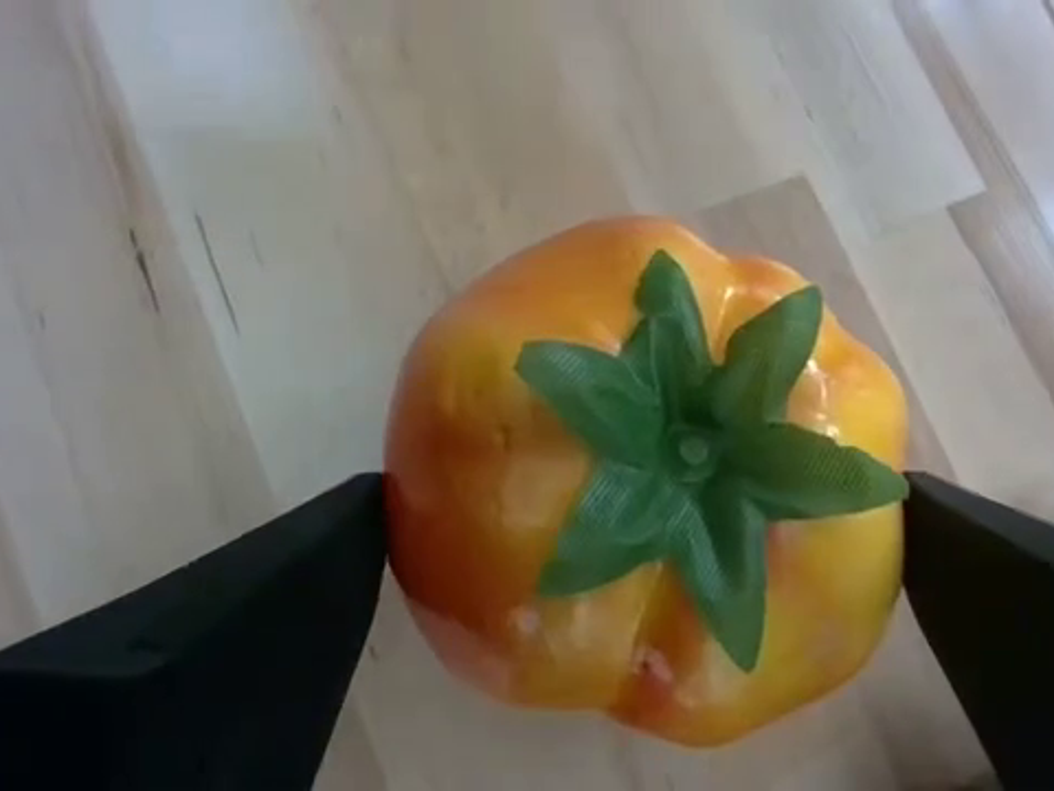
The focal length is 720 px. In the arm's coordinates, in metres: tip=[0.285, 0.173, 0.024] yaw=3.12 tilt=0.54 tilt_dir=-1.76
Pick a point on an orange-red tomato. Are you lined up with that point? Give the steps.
Orange-red tomato: pixel (648, 475)
Going straight down, the gripper lands at: (660, 513)
Error right in the picture ≈ -0.006 m
Error up in the picture ≈ 0.004 m
Picture right, in the arm's axes = (cos(yaw), sin(yaw)) = (cos(3.12), sin(3.12)) = (-1.000, 0.022)
Picture up, in the arm's axes = (-sin(yaw), cos(yaw)) = (-0.022, -1.000)
Move = error right × picture right + error up × picture up = -0.006 × (-1.000, 0.022) + 0.004 × (-0.022, -1.000) = (0.006, -0.004) m
New position = tip + move = (0.285, 0.173) + (0.006, -0.004) = (0.291, 0.169) m
Distance to move = √(0.006² + (-0.004)²) = 0.007 m
Lined up (within 0.02 m)? 0.007 < 0.02, so yes
